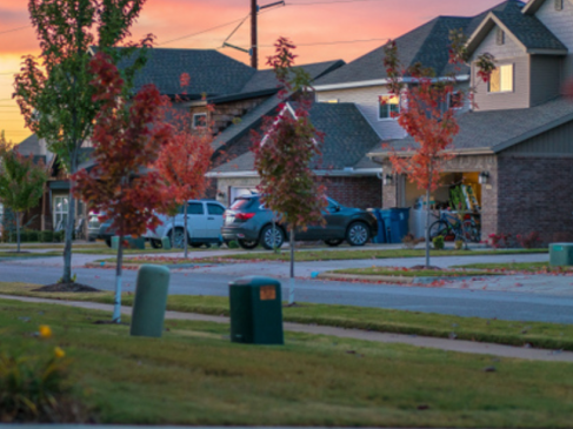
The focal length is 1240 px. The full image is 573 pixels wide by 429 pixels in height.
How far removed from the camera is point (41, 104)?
22.9 meters

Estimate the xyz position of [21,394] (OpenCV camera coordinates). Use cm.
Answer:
(-189, 129, 884)

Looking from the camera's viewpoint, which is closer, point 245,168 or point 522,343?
point 522,343

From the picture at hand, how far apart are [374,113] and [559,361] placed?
38.4 metres

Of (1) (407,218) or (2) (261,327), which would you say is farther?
(1) (407,218)

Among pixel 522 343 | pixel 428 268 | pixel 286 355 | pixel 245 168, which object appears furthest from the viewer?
pixel 245 168

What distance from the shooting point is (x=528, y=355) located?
1547 centimetres

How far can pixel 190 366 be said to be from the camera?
11.8 meters

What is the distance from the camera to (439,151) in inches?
1360

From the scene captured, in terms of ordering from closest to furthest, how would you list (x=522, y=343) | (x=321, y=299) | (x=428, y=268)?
(x=522, y=343) < (x=321, y=299) < (x=428, y=268)

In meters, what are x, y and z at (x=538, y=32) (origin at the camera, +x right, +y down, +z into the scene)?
(8.89, -6.46, 44.26)

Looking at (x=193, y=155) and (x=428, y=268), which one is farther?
(x=193, y=155)

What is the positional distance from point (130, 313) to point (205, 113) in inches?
1486

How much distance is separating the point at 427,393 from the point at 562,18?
35.3 metres

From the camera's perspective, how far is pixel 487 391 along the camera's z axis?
37.3ft

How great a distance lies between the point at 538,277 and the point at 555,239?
13.8 metres

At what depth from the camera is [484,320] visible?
62.2ft

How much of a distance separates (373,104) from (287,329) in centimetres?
3596

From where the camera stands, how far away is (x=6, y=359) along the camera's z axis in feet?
30.1

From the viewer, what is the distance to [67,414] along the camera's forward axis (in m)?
8.88

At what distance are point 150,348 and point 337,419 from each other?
3.80m

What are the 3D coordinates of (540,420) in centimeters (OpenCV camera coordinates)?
(202, 164, 1015)

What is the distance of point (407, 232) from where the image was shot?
46852 mm
